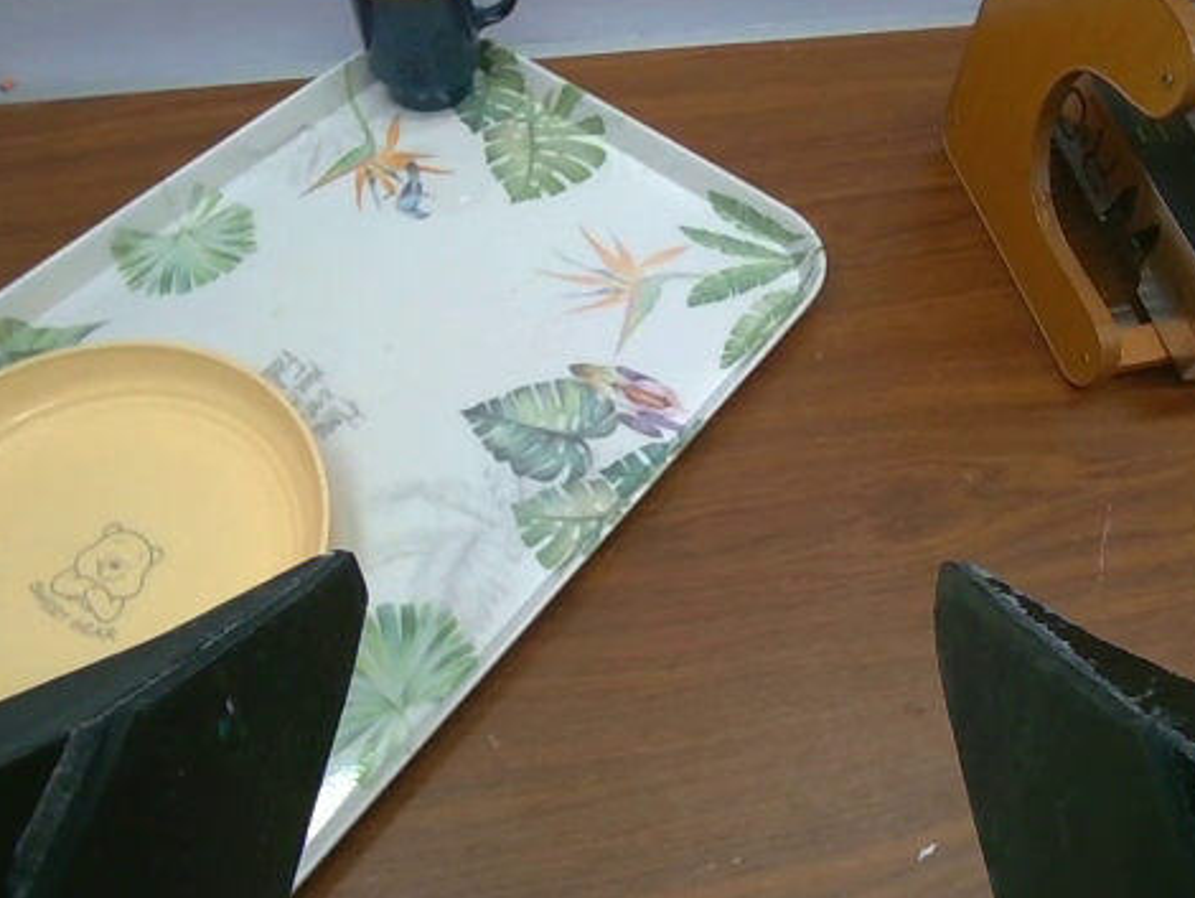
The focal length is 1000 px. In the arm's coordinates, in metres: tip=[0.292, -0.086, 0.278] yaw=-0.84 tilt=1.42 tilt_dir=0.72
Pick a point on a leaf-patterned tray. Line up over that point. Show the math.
Leaf-patterned tray: pixel (507, 296)
Going straight down, the gripper lands at: (647, 871)
Gap right in the image: about -0.076 m
Gap up in the image: about 0.263 m
Image right, in the arm's axes = (cos(yaw), sin(yaw)) = (cos(-0.84), sin(-0.84)) = (0.667, -0.745)
Image up, in the arm's axes = (-sin(yaw), cos(yaw)) = (0.745, 0.667)
Move = gap right * image right + gap up * image up = -0.076 * (0.667, -0.745) + 0.263 * (0.745, 0.667) = (0.145, 0.232) m
New position = tip + move = (0.292, -0.086) + (0.145, 0.232) = (0.437, 0.146) m
Length of the move = sqrt(0.145^2 + 0.232^2) = 0.274 m
Lined up already (within 0.02 m)? 0.274 >= 0.02, so no
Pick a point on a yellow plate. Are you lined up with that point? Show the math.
Yellow plate: pixel (69, 510)
Going straight down, the gripper lands at: (647, 871)
Gap right in the image: about -0.248 m
Gap up in the image: about 0.137 m
Image right, in the arm's axes = (cos(yaw), sin(yaw)) = (cos(-0.84), sin(-0.84)) = (0.667, -0.745)
Image up, in the arm's axes = (-sin(yaw), cos(yaw)) = (0.745, 0.667)
Move = gap right * image right + gap up * image up = -0.248 * (0.667, -0.745) + 0.137 * (0.745, 0.667) = (-0.063, 0.276) m
New position = tip + move = (0.292, -0.086) + (-0.063, 0.276) = (0.229, 0.190) m
Length of the move = sqrt((-0.063)^2 + 0.276^2) = 0.283 m
Lined up (within 0.02 m)? 0.283 >= 0.02, so no
